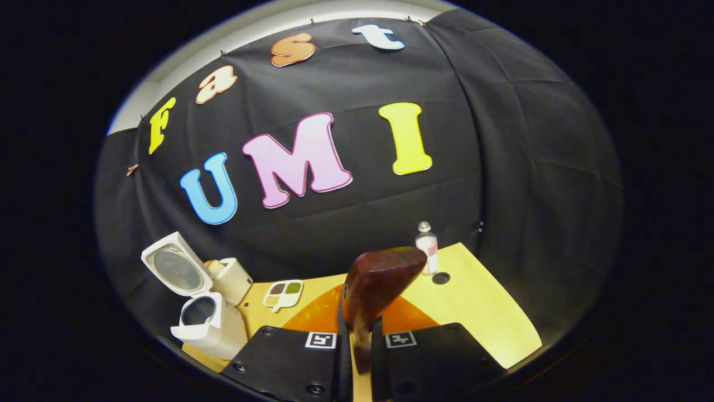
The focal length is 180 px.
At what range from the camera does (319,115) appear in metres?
0.548

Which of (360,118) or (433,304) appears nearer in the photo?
(433,304)

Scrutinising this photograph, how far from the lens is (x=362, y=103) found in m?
0.551

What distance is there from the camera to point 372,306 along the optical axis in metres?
0.071

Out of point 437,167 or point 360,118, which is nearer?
point 360,118

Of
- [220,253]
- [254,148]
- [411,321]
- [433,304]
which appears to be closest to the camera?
[411,321]

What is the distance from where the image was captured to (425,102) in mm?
568

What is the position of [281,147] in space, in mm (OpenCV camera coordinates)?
(-272, -234, 565)

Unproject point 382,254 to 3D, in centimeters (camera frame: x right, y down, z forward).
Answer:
(1.1, 2.5, 7.7)

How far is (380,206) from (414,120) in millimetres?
403

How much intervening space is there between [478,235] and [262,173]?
3.484 feet

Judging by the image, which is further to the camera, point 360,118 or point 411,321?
point 360,118

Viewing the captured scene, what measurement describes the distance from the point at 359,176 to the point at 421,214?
0.309 m

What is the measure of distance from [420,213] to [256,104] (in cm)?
82.7

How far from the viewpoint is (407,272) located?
0.067 metres

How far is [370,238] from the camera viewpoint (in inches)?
27.72

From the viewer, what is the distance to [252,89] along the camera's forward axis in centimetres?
46.4

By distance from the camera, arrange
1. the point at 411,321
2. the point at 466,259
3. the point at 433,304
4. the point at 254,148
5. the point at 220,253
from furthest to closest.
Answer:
the point at 220,253
the point at 254,148
the point at 466,259
the point at 433,304
the point at 411,321

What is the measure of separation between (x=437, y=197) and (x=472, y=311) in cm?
51.8

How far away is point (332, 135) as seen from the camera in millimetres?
576

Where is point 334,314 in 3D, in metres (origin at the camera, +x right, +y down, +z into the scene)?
(-0.015, 0.075, 0.089)

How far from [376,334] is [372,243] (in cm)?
65.3

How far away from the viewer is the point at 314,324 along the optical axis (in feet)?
0.248
